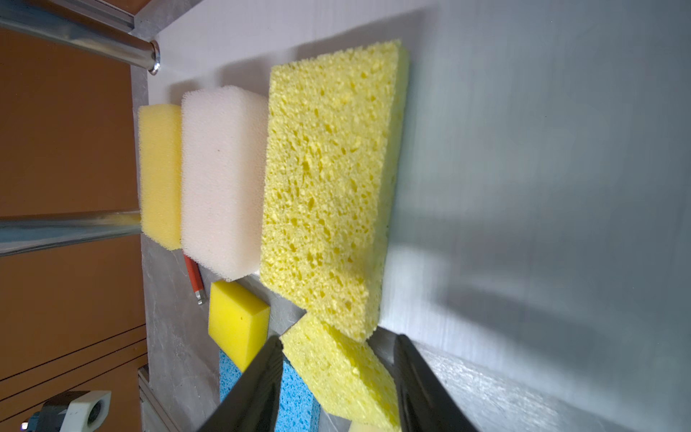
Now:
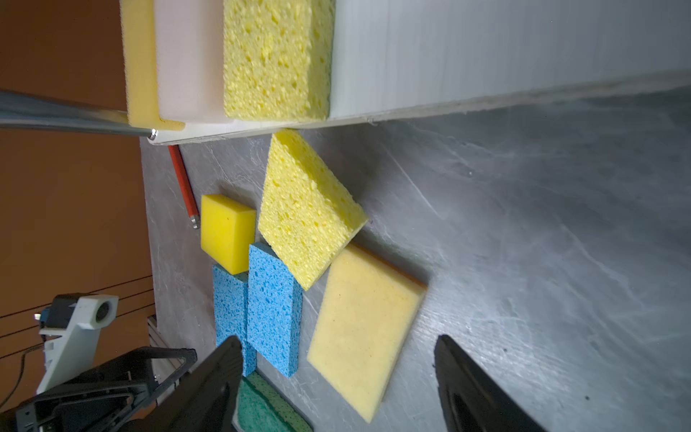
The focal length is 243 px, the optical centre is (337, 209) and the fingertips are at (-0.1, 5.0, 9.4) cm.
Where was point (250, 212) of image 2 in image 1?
[265, 311]
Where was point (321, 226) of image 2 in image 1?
[360, 402]
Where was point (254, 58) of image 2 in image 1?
[299, 251]
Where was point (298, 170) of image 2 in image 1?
[339, 353]
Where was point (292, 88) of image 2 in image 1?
[346, 308]
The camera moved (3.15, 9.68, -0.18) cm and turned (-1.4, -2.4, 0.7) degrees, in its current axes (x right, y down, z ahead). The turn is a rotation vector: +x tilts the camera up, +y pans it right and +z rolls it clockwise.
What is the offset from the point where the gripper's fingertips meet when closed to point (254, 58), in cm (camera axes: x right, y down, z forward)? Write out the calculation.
In image 1: (299, 251)
Lens distortion: small
Corrected for the turn = (299, 251) rotated by (1.4, 2.4, -0.7) degrees = (310, 245)
Shift in y = 245 - 58 = 187 px
Pixels from centre = 245 - 209 = 36 px
Depth = (focal length * move down - pixels from centre * move ahead) / shift = (243 * 9.68 - 36 * (-0.18)) / 187 = (2352.24 - (-6.48)) / 187 = 2358.72 / 187 = 12.6 cm
Right of the camera ~ -4.3 cm
Down from the camera ~ -7.4 cm
Offset = (right, down, depth) - fingertips = (-4.3, -7.4, 12.6) - (-0.1, 5.0, 9.4) = (-4.2, -12.4, 3.2) cm
Between the fingers? no
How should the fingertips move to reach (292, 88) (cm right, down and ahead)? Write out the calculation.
In image 1: (346, 308)
Lens distortion: small
Corrected for the turn = (346, 308) rotated by (1.4, 2.4, -0.7) degrees = (357, 301)
Shift in y = 301 - 88 = 213 px
Pixels from centre = 301 - 209 = 92 px
Depth = (focal length * move down - pixels from centre * move ahead) / shift = (243 * 9.68 - 92 * (-0.18)) / 213 = (2352.24 - (-16.56)) / 213 = 2368.8 / 213 = 11.1 cm
Right of the camera ~ -2.0 cm
Down from the camera ~ -5.2 cm
Offset = (right, down, depth) - fingertips = (-2.0, -5.2, 11.1) - (-0.1, 5.0, 9.4) = (-1.9, -10.2, 1.7) cm
Between the fingers? no
